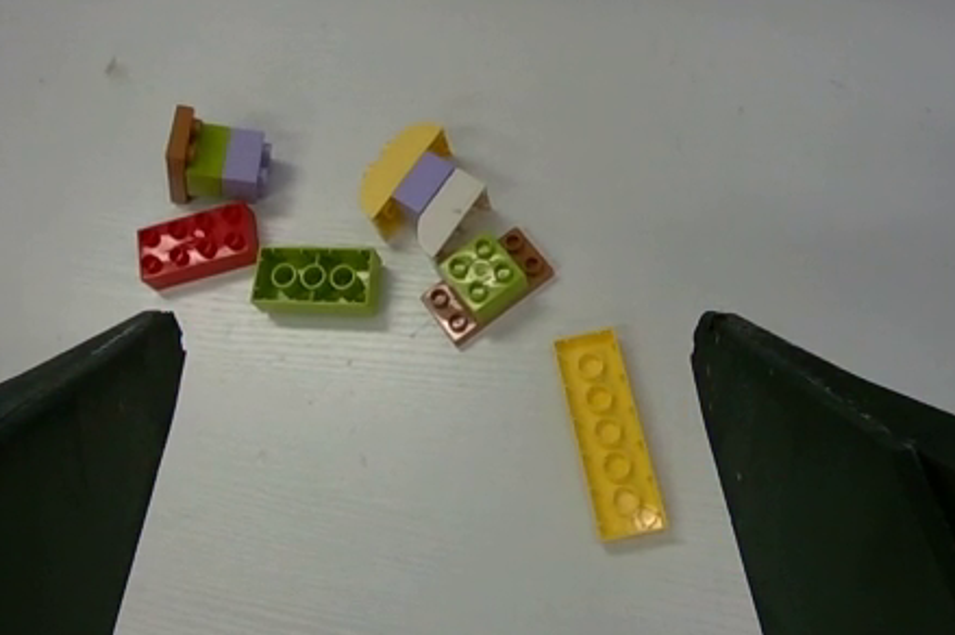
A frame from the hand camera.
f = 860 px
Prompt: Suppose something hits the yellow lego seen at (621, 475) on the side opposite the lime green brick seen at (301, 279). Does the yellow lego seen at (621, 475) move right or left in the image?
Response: left

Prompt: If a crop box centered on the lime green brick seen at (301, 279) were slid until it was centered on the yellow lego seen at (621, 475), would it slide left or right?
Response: right

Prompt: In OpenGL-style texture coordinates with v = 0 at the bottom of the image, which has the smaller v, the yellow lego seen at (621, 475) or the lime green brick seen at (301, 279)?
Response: the yellow lego

